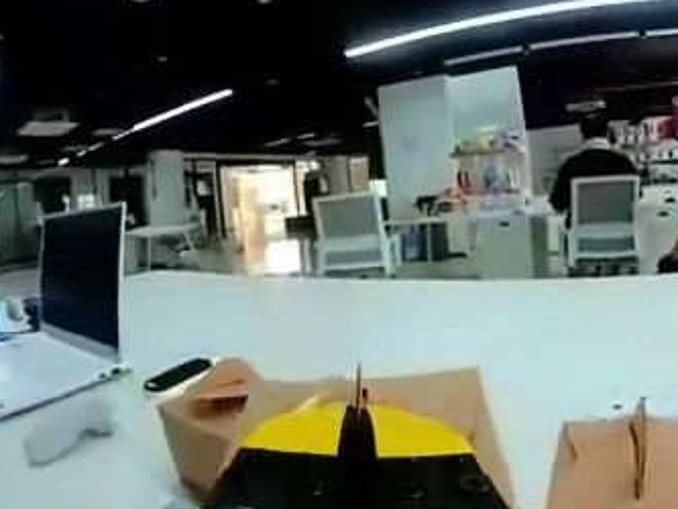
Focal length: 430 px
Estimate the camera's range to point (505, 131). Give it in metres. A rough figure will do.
approx. 3.67 metres
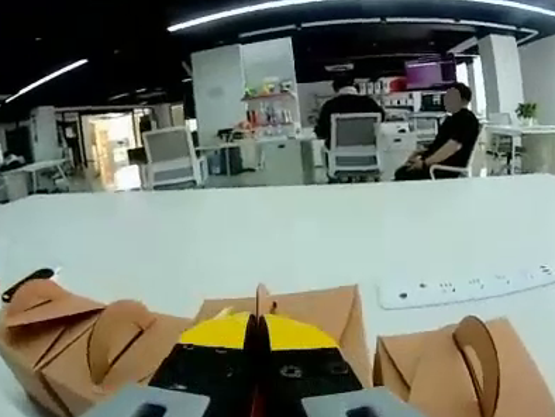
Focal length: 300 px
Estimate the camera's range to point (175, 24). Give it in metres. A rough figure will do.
approx. 3.32 metres
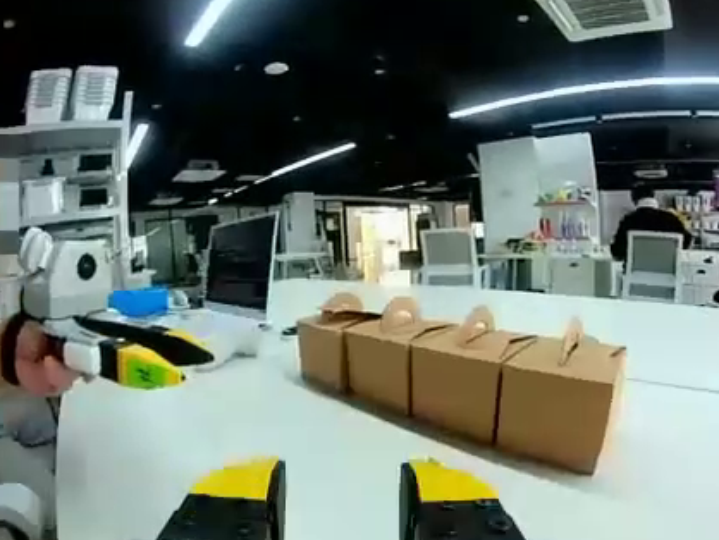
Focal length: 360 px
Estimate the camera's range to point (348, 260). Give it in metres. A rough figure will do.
approx. 5.34 metres
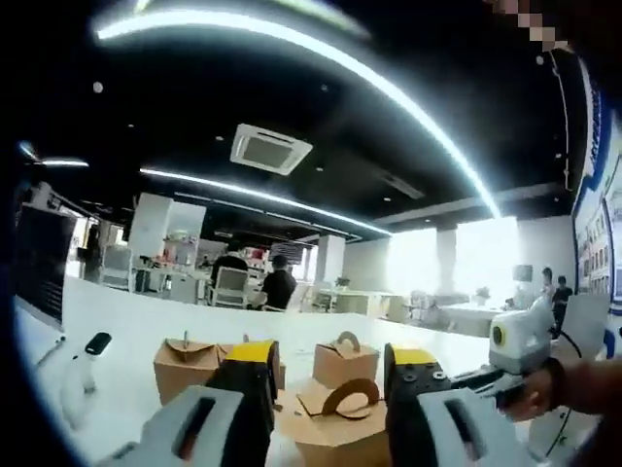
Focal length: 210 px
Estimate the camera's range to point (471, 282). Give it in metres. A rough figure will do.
approx. 3.55 metres
